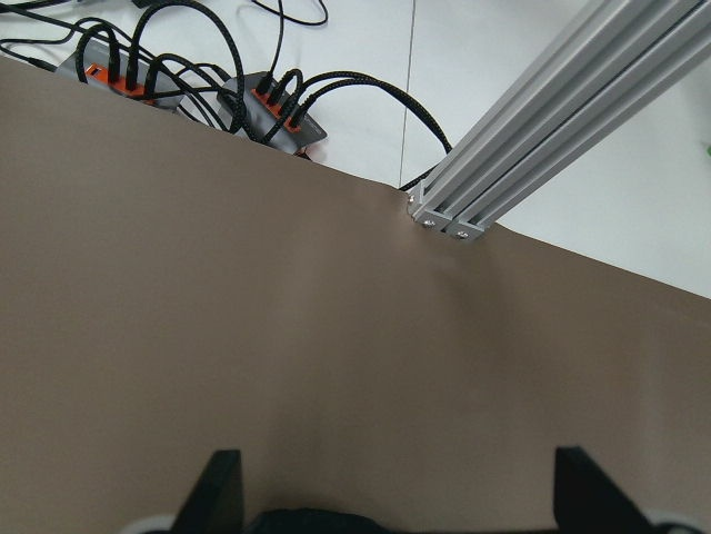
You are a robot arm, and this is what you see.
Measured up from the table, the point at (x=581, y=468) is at 22.5cm.
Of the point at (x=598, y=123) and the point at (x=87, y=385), the point at (x=87, y=385) is lower.
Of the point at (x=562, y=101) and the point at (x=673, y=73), the point at (x=562, y=101) is lower.
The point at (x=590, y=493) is 22.6cm above the table.
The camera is 33.3cm above the table.
